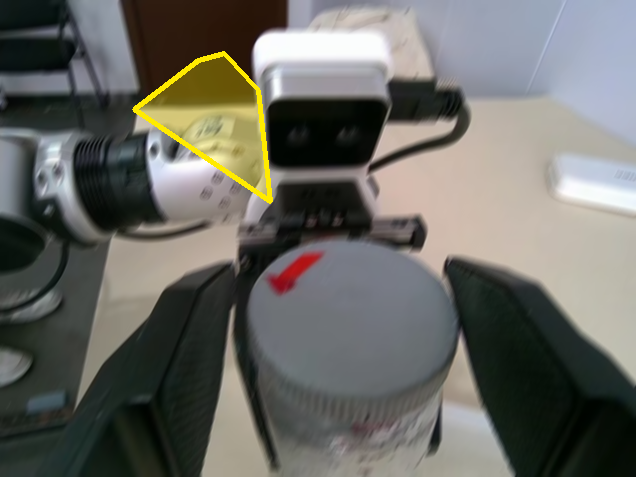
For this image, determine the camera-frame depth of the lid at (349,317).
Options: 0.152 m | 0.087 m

0.087 m

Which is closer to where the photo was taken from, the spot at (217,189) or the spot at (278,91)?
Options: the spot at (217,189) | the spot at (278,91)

the spot at (278,91)

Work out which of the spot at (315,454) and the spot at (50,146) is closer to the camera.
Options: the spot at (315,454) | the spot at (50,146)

the spot at (315,454)

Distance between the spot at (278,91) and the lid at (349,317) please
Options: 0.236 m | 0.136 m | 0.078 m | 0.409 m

0.078 m

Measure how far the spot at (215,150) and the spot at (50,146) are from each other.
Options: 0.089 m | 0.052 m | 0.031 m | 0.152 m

0.089 m

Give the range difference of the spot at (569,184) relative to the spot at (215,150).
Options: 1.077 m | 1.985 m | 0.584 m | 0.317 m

0.317 m

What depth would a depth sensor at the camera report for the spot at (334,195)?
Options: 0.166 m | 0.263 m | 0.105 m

0.166 m

